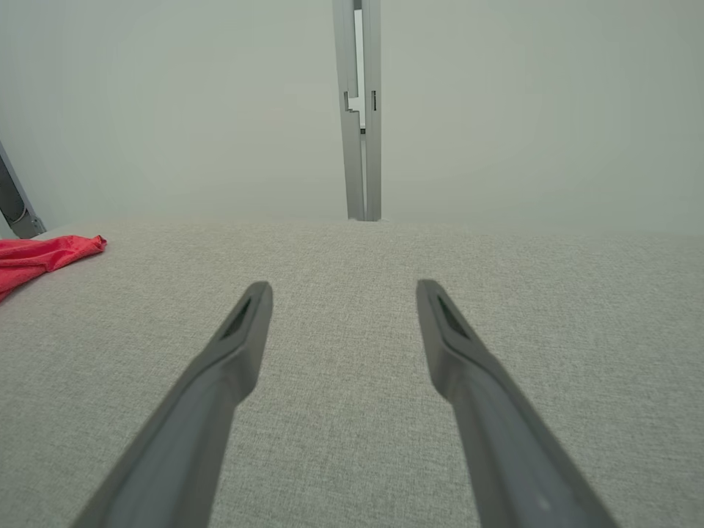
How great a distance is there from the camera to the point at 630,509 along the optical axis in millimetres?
179

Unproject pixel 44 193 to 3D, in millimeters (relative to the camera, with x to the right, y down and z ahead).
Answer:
(-897, -205, 983)

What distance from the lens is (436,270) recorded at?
0.36 m

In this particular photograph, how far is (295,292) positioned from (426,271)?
0.13 meters

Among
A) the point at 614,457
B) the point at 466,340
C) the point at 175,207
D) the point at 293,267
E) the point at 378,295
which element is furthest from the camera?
the point at 175,207

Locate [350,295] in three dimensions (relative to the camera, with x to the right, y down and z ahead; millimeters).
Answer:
(-1, 29, 329)

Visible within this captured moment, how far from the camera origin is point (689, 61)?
573 millimetres

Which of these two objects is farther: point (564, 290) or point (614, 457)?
point (564, 290)

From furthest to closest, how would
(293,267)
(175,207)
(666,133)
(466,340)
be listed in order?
(175,207) → (666,133) → (293,267) → (466,340)

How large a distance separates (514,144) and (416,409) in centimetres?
61.5

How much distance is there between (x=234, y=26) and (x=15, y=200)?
88.4 centimetres

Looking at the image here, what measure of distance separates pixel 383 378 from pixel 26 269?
1.398 feet

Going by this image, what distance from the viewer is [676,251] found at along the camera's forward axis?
0.39 metres

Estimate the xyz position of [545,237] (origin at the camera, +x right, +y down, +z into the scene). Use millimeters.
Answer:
(221, -30, 424)

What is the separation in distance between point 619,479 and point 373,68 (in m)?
0.68

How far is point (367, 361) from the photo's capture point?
26.3cm

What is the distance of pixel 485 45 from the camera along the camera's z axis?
24.34 inches

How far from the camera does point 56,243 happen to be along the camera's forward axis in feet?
1.41

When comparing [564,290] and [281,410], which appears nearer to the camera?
[281,410]

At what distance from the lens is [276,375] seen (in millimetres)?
255

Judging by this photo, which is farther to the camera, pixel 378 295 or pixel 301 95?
pixel 301 95

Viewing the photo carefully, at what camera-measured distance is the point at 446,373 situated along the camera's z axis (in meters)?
0.09

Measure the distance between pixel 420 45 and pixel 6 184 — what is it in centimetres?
118.6
